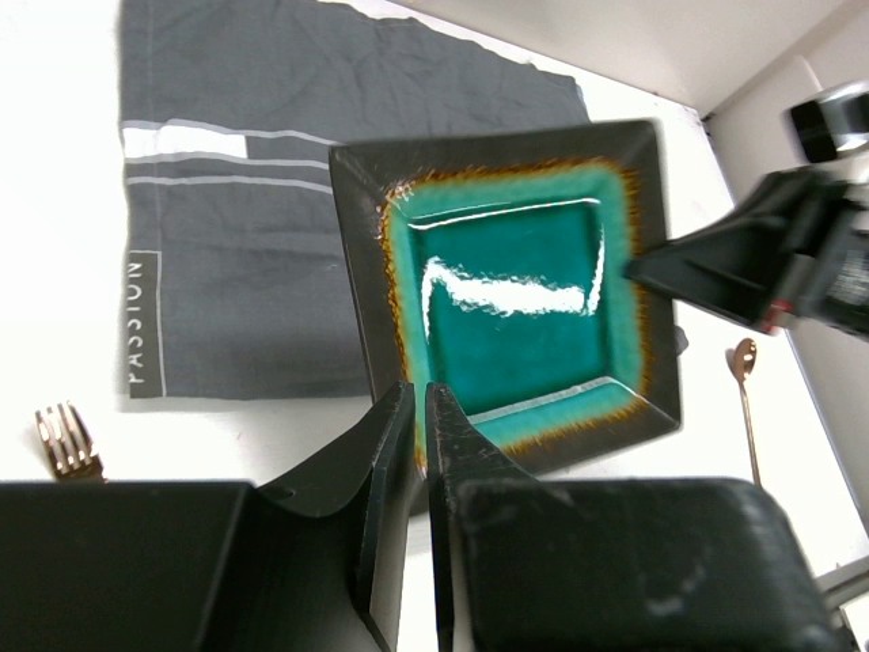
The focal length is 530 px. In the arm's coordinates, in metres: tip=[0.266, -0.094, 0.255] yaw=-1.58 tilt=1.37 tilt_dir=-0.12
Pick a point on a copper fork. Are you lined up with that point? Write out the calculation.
Copper fork: at (68, 444)
Spot straight below the gripper: (258, 505)
Error right in the picture ≈ -0.113 m
Error up in the picture ≈ 0.026 m
Picture right, in the arm's axes = (cos(yaw), sin(yaw)) = (cos(-1.58), sin(-1.58)) = (-0.009, -1.000)
Picture up, in the arm's axes = (-sin(yaw), cos(yaw)) = (1.000, -0.009)
Move = error right × picture right + error up × picture up = -0.113 × (-0.009, -1.000) + 0.026 × (1.000, -0.009) = (0.027, 0.113) m
Goal = tip + move = (0.266, -0.094) + (0.027, 0.113) = (0.293, 0.019) m
Distance to move = √(0.027² + 0.113²) = 0.116 m
Lined up (within 0.02 m)? 0.116 ≥ 0.02, so no
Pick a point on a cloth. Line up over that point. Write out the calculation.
Cloth: at (239, 88)
Spot straight below the gripper: (258, 505)
Error right in the picture ≈ -0.066 m
Error up in the picture ≈ 0.325 m
Picture right, in the arm's axes = (cos(yaw), sin(yaw)) = (cos(-1.58), sin(-1.58)) = (-0.009, -1.000)
Picture up, in the arm's axes = (-sin(yaw), cos(yaw)) = (1.000, -0.009)
Move = error right × picture right + error up × picture up = -0.066 × (-0.009, -1.000) + 0.325 × (1.000, -0.009) = (0.326, 0.063) m
Goal = tip + move = (0.266, -0.094) + (0.326, 0.063) = (0.592, -0.031) m
Distance to move = √(0.326² + 0.063²) = 0.332 m
Already lined up (within 0.02 m)? 0.332 ≥ 0.02, so no
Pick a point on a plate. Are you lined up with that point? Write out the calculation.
Plate: at (490, 245)
Spot straight below the gripper: (258, 505)
Error right in the picture ≈ 0.086 m
Error up in the picture ≈ 0.132 m
Picture right, in the arm's axes = (cos(yaw), sin(yaw)) = (cos(-1.58), sin(-1.58)) = (-0.009, -1.000)
Picture up, in the arm's axes = (-sin(yaw), cos(yaw)) = (1.000, -0.009)
Move = error right × picture right + error up × picture up = 0.086 × (-0.009, -1.000) + 0.132 × (1.000, -0.009) = (0.131, -0.087) m
Goal = tip + move = (0.266, -0.094) + (0.131, -0.087) = (0.397, -0.181) m
Distance to move = √(0.131² + (-0.087)²) = 0.157 m
Lined up (within 0.02 m)? 0.157 ≥ 0.02, so no
